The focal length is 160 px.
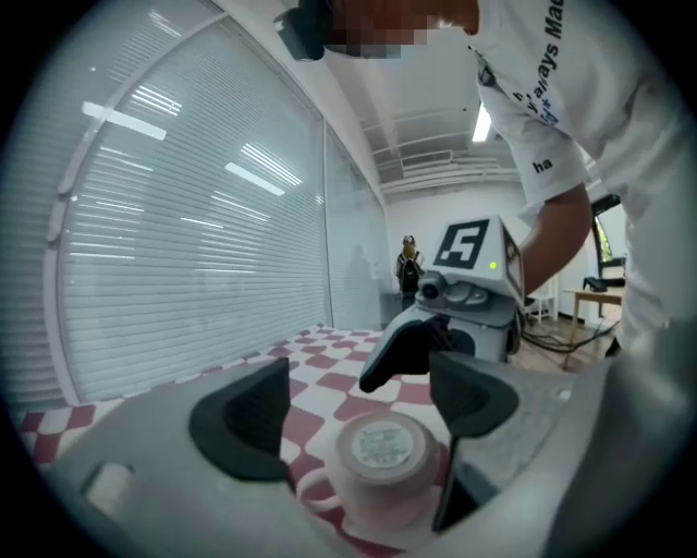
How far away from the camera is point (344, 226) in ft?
4.461

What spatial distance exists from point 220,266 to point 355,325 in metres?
1.119

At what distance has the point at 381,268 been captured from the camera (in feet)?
8.158

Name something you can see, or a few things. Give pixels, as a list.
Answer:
- cup [380,462]

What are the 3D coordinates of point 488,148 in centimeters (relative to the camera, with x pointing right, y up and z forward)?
(266.9, 258.5, 224.2)

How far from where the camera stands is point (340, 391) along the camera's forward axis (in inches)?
11.74

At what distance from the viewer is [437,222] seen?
10.247 ft

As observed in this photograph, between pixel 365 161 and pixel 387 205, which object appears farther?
pixel 387 205

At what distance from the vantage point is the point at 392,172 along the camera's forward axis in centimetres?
320.3

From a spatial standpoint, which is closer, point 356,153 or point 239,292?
point 239,292

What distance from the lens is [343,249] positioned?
1.305 m

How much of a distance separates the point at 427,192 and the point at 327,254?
3282 mm

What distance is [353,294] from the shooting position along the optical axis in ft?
4.582

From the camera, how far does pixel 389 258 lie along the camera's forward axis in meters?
3.251

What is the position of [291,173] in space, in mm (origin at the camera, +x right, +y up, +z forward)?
(-349, 559, 771)

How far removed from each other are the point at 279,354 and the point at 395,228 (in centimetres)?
333.9

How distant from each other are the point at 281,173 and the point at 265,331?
744 mm

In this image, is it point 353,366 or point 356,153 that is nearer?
point 353,366
